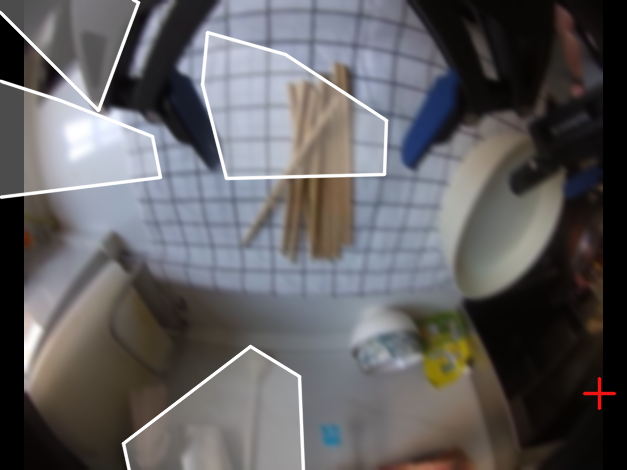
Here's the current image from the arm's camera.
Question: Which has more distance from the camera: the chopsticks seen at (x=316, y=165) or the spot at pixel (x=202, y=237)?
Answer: The spot at pixel (x=202, y=237) is the more distant one.

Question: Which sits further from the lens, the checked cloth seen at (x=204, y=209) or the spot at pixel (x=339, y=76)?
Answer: The checked cloth seen at (x=204, y=209), by depth.

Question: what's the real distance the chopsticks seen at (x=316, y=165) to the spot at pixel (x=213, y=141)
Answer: 0.165 m

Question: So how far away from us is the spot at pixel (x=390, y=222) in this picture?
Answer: Looks like 0.303 m.

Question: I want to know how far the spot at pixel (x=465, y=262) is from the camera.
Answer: 0.319 m, roughly.

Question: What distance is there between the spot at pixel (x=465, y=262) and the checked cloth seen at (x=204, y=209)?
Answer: About 0.428 m apart.

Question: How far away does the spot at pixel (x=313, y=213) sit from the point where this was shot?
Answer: I'd say 0.281 m.

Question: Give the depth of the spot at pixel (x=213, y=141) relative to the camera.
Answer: Approximately 0.095 m.

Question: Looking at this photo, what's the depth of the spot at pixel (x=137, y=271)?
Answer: 0.289 m.

